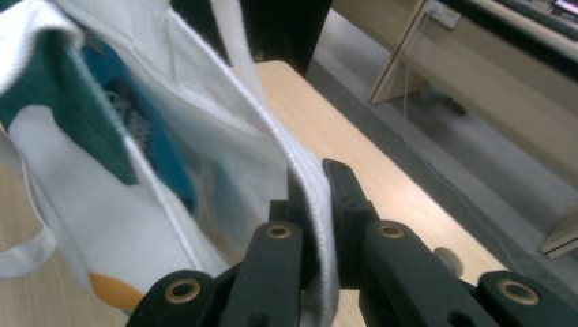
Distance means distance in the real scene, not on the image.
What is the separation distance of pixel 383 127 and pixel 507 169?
0.77 metres

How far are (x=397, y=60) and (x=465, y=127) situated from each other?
706mm

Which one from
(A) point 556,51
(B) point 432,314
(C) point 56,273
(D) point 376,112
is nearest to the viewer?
(B) point 432,314

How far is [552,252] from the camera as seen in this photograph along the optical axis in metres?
1.32

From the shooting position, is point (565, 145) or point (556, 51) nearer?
point (556, 51)

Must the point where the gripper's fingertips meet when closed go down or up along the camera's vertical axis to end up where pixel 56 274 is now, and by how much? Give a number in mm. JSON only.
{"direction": "down", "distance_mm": 112}

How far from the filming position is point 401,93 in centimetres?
184.1

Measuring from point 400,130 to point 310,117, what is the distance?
1226mm

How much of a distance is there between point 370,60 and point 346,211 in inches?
88.26

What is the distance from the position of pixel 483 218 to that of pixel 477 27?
851mm

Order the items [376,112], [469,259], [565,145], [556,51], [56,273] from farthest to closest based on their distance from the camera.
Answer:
[376,112] > [565,145] > [556,51] > [469,259] > [56,273]

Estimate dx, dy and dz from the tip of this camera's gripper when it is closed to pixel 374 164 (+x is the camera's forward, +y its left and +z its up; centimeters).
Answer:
(43.2, -14.9, 0.5)

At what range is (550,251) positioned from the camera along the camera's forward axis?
131.9 centimetres

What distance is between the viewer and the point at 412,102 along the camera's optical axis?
1888mm

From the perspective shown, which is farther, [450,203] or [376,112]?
[376,112]

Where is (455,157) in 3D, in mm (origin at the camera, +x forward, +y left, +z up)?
(1628, -925, 33)

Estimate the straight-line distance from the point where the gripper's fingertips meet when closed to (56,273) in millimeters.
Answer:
343

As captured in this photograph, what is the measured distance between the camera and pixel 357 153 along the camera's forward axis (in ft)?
1.81

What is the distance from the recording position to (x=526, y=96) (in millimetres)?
1192

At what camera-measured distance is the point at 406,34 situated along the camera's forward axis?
4.799 ft

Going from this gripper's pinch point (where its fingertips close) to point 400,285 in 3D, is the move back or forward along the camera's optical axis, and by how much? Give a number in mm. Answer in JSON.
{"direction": "back", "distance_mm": 58}

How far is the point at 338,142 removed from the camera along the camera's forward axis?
0.56 m

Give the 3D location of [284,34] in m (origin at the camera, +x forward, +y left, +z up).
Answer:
(1.250, 0.018, 0.544)

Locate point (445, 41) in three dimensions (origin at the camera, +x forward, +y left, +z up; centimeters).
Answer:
(135.3, -72.0, 56.0)

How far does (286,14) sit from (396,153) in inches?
33.37

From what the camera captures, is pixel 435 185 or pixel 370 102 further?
pixel 370 102

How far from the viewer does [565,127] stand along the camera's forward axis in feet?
3.73
